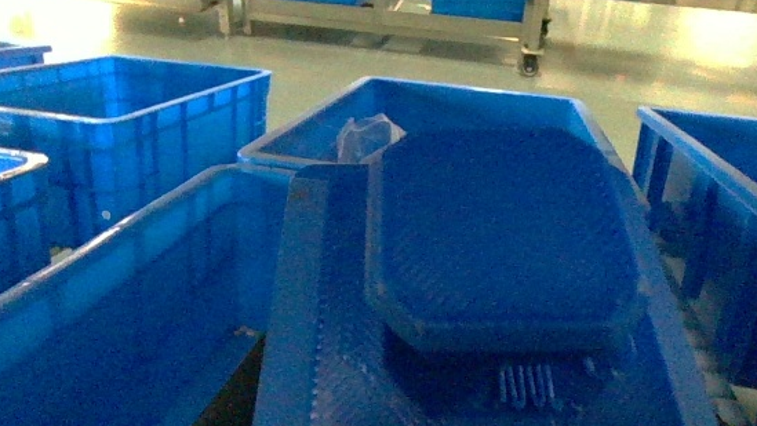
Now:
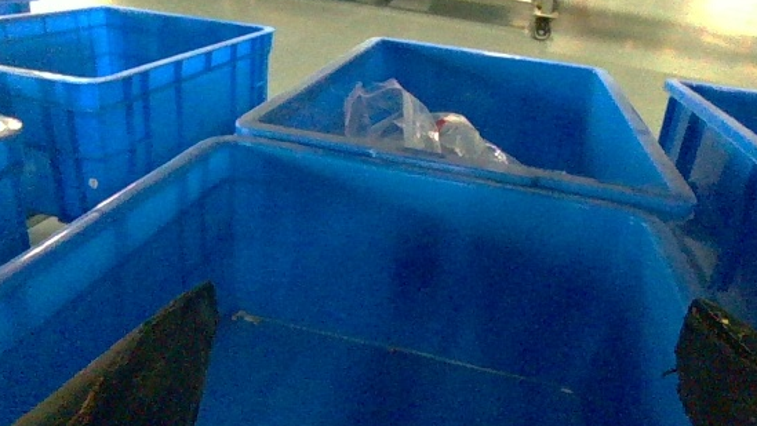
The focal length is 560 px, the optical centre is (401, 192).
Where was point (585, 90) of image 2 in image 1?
[561, 119]
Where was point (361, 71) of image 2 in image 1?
[353, 107]
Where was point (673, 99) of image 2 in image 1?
[644, 125]
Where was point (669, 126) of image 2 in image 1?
[643, 149]
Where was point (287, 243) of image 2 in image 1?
[285, 260]
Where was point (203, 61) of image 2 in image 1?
[206, 102]
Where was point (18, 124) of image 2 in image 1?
[45, 159]
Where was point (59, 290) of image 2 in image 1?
[89, 292]
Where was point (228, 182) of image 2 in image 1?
[231, 206]
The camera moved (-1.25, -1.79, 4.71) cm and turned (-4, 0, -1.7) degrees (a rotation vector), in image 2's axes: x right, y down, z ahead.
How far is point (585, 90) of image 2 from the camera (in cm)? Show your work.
In image 1: (561, 119)
Lens distortion: small
Corrected for the turn = (561, 119) rotated by (4, 0, 1.7) degrees = (566, 84)
Disparity in x = 566 - 585 = -19 px
Pixels from centre = 566 - 401 = 165 px
Depth = (focal length * move right - pixels from centre * move ahead) / disparity = (560 * (-1.25) - 165 * 4.71) / (-19) = (-700 - 777.15) / (-19) = -1477.15 / (-19) = 77.7 cm
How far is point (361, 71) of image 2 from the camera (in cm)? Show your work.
In image 1: (353, 107)
Lens distortion: small
Corrected for the turn = (353, 107) rotated by (4, 0, 1.7) degrees = (356, 65)
Disparity in y = 65 - 71 = -6 px, too small to triangulate
Estimated depth: about 75.0 cm
